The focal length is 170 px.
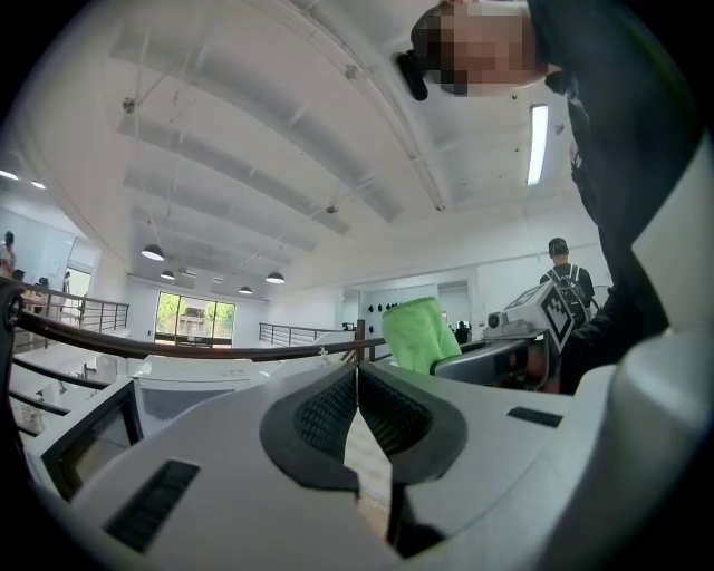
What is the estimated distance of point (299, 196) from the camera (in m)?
3.40

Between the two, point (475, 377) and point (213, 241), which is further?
point (213, 241)

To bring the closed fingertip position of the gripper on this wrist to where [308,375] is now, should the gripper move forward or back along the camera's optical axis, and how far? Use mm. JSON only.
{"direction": "back", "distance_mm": 22}

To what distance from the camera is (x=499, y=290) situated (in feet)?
8.06

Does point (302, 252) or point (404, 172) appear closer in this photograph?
point (404, 172)

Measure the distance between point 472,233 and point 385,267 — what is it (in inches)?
75.64

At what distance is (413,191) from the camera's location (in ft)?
9.61

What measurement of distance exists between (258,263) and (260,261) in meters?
0.20

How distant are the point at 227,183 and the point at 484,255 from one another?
16.823 feet

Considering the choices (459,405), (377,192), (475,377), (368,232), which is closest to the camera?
(459,405)

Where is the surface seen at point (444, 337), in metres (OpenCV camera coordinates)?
(0.090, 0.056, 0.157)

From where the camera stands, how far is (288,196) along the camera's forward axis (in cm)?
325.2

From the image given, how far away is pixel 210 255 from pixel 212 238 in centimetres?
104.7

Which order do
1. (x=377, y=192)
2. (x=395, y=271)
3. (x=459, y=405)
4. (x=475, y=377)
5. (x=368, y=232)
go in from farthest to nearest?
(x=368, y=232) → (x=395, y=271) → (x=377, y=192) → (x=475, y=377) → (x=459, y=405)

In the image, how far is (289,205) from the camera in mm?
3325

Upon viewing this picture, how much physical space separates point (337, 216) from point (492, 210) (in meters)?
3.38

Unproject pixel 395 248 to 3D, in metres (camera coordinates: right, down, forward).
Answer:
(0.879, -0.781, 3.692)

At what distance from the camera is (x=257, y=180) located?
274.6 centimetres

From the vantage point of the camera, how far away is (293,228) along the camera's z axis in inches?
167.84

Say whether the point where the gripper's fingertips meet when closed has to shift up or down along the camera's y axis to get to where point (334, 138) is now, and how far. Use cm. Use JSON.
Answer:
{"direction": "up", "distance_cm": 217.0}

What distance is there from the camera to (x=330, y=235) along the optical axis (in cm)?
463.9

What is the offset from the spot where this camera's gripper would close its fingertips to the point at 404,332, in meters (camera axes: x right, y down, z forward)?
(0.040, -0.003, 0.051)

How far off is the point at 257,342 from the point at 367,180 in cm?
693.5

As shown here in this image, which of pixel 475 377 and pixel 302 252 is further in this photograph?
pixel 302 252

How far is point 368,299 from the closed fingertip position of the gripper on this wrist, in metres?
5.72

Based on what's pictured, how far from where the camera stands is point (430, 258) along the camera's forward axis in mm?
3199

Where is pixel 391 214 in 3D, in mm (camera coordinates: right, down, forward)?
(803, -1580, 3708)
